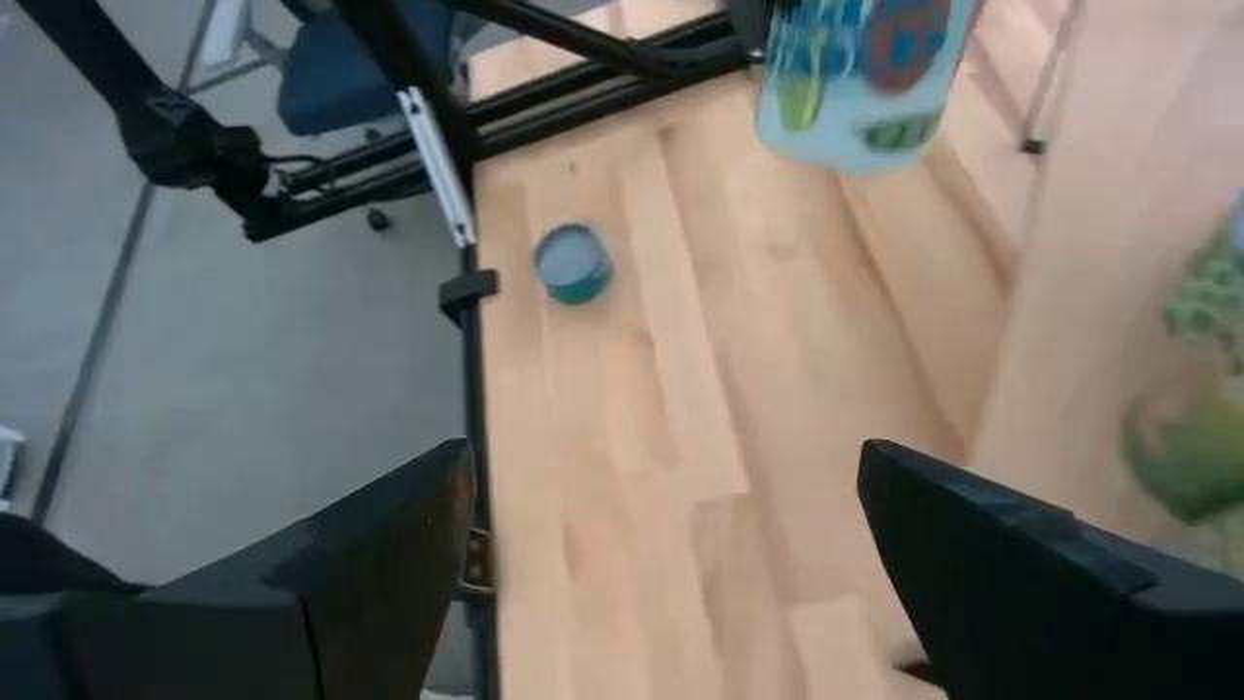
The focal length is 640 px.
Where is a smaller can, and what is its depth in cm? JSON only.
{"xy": [572, 255], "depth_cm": 54.3}
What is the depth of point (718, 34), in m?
0.646
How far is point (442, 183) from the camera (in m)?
0.614
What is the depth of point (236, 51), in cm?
159.9
